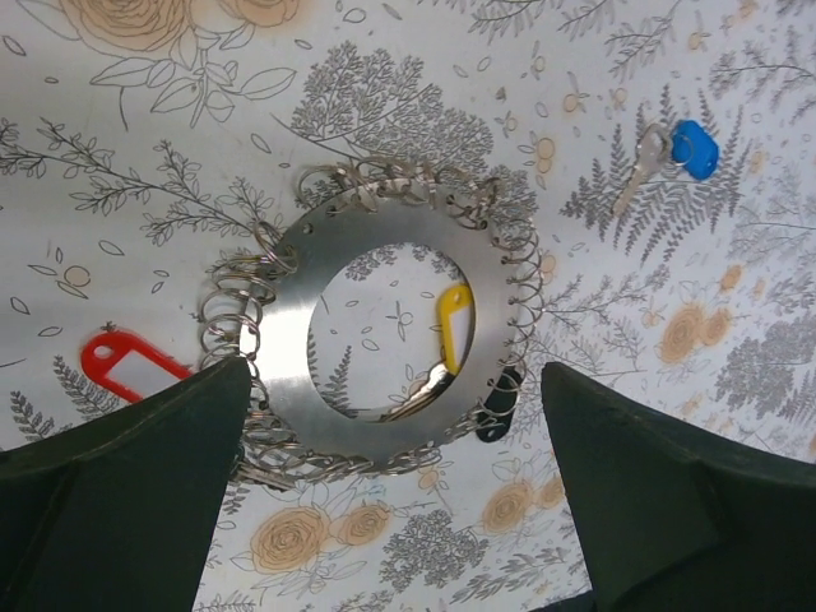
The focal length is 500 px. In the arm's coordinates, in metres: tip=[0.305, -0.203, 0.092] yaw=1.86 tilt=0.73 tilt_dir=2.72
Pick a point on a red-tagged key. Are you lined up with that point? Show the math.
Red-tagged key: pixel (120, 362)
Spot straight below the gripper: (308, 302)
Offset right in the picture ≈ -0.072 m
Offset up in the picture ≈ -0.013 m
Picture right, in the arm's axes = (cos(yaw), sin(yaw)) = (cos(1.86), sin(1.86)) = (-0.285, 0.958)
Picture up, in the arm's axes = (-sin(yaw), cos(yaw)) = (-0.958, -0.285)
Move = offset right × picture right + offset up × picture up = -0.072 × (-0.285, 0.958) + (-0.013) × (-0.958, -0.285) = (0.033, -0.065) m
New position = tip + move = (0.305, -0.203) + (0.033, -0.065) = (0.338, -0.268) m
Distance to move = √(0.033² + (-0.065)²) = 0.073 m
Lined up (within 0.02 m)? 0.073 ≥ 0.02, so no
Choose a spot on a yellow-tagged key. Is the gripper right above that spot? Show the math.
Yellow-tagged key: pixel (457, 300)
Spot straight below the gripper: (308, 302)
Offset right in the picture ≈ 0.074 m
Offset up in the picture ≈ -0.011 m
Picture right, in the arm's axes = (cos(yaw), sin(yaw)) = (cos(1.86), sin(1.86)) = (-0.285, 0.958)
Picture up, in the arm's axes = (-sin(yaw), cos(yaw)) = (-0.958, -0.285)
Move = offset right × picture right + offset up × picture up = 0.074 × (-0.285, 0.958) + (-0.011) × (-0.958, -0.285) = (-0.011, 0.074) m
New position = tip + move = (0.305, -0.203) + (-0.011, 0.074) = (0.294, -0.129) m
Distance to move = √((-0.011)² + 0.074²) = 0.075 m
Lined up (within 0.02 m)? 0.075 ≥ 0.02, so no
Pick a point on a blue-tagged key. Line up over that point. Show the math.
Blue-tagged key: pixel (695, 149)
Spot straight below the gripper: (308, 302)
Offset right in the picture ≈ 0.229 m
Offset up in the picture ≈ 0.058 m
Picture right, in the arm's axes = (cos(yaw), sin(yaw)) = (cos(1.86), sin(1.86)) = (-0.285, 0.958)
Picture up, in the arm's axes = (-sin(yaw), cos(yaw)) = (-0.958, -0.285)
Move = offset right × picture right + offset up × picture up = 0.229 × (-0.285, 0.958) + 0.058 × (-0.958, -0.285) = (-0.121, 0.203) m
New position = tip + move = (0.305, -0.203) + (-0.121, 0.203) = (0.184, 0.000) m
Distance to move = √((-0.121)² + 0.203²) = 0.236 m
Lined up already (within 0.02 m)? 0.236 ≥ 0.02, so no
